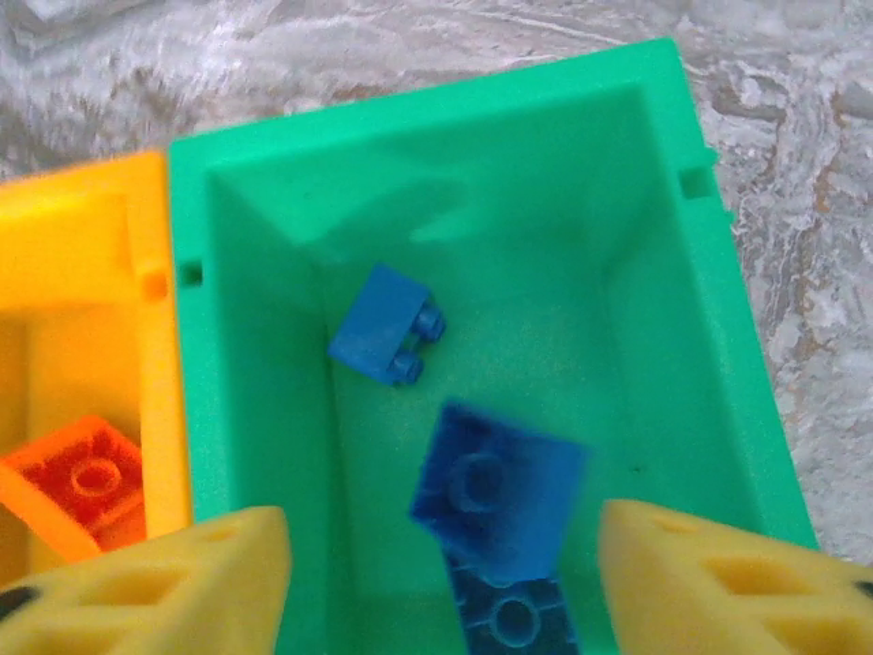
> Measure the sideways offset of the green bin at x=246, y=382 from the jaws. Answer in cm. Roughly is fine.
5cm left
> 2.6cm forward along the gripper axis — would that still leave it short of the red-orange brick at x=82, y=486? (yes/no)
Yes
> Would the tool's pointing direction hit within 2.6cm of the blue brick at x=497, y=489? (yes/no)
No
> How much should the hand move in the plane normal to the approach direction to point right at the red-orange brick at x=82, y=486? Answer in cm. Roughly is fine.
11cm left, then 4cm down
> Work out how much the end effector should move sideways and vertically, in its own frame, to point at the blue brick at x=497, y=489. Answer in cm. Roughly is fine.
2cm right, then 4cm down
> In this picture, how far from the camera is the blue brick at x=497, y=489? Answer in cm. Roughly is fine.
Approx. 16cm
